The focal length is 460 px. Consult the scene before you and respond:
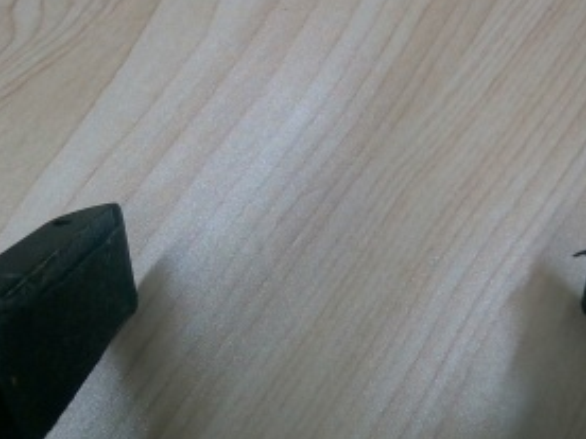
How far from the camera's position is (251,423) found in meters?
0.09

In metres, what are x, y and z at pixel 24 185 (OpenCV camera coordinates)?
(-0.062, -0.008, 0.111)

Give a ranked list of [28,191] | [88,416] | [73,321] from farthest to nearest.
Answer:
[28,191] > [88,416] > [73,321]

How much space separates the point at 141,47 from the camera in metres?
0.13

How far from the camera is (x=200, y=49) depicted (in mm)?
125

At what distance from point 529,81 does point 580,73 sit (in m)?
0.01

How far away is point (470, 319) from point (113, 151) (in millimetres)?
90

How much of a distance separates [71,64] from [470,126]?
10.3cm

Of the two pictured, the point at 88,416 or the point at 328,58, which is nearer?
the point at 88,416

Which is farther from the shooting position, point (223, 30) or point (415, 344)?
point (223, 30)

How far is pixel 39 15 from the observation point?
0.13 meters

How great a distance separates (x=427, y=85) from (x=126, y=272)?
0.274 ft

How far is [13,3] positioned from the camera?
0.14 metres

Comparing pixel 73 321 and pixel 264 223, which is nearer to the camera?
pixel 73 321

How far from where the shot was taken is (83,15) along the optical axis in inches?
5.19

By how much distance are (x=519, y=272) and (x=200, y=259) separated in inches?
2.70

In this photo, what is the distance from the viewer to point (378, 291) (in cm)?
9.6

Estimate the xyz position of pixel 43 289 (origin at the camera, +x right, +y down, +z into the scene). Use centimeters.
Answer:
(-3.3, 0.9, 6.4)

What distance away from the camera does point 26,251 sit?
69mm

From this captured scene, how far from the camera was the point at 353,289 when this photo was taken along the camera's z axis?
3.79 inches

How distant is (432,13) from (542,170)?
5.4 centimetres

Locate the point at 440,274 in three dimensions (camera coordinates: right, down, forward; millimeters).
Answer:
(32, 12, 96)

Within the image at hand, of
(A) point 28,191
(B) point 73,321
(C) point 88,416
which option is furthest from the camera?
(A) point 28,191
